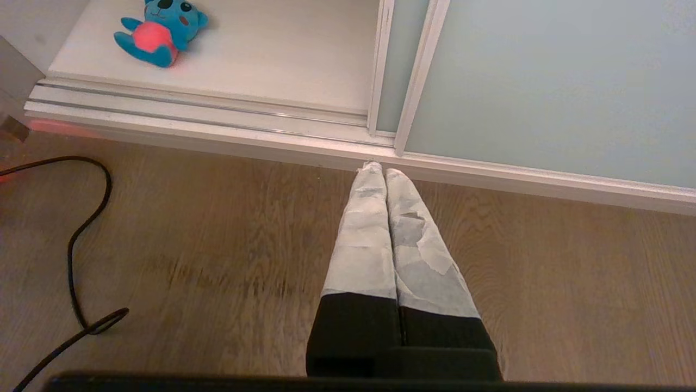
A string stretched from point <390, 47> to point <498, 313> would measure 54.4 centimetres.
The wood floor near <217, 244> has a depth from the camera of 72.0 centimetres.
The distance separating the wood floor near <217, 244> and point <173, 239> is roughly 9.3 centimetres.
The camera sees point <545, 185> at a depth of 76.9 centimetres.
